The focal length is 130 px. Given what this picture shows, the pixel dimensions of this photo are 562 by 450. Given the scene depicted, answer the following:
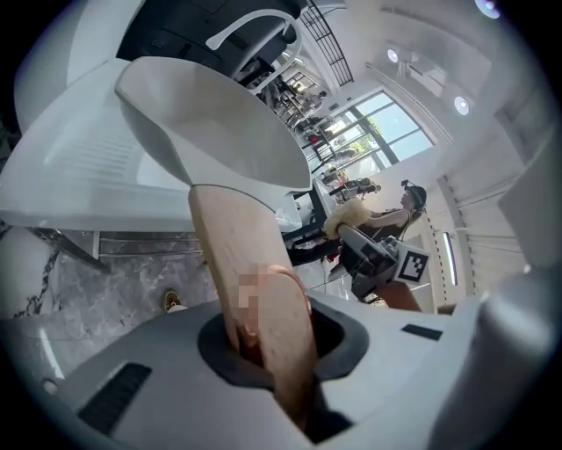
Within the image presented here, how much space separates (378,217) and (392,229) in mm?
153

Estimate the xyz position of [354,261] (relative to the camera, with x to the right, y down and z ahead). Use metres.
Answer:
(0.156, 0.079, 0.255)

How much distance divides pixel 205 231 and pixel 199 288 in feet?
3.296

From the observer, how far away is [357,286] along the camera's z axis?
233 mm

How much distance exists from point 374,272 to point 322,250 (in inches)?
48.53

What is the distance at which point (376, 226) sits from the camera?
0.957 meters

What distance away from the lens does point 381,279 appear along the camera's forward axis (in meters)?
0.190

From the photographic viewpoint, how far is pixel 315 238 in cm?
171.5

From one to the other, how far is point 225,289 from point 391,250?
10.93 inches

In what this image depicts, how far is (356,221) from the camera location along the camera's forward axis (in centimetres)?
23.2

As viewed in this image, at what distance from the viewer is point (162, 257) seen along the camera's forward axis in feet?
2.200

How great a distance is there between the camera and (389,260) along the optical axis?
18.9 centimetres

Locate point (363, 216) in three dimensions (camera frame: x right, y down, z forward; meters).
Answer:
(0.158, -0.014, 0.228)

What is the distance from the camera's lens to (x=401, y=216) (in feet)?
2.697

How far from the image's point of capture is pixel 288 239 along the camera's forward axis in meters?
1.242

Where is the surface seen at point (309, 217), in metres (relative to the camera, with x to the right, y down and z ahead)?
(0.321, -0.075, 1.461)
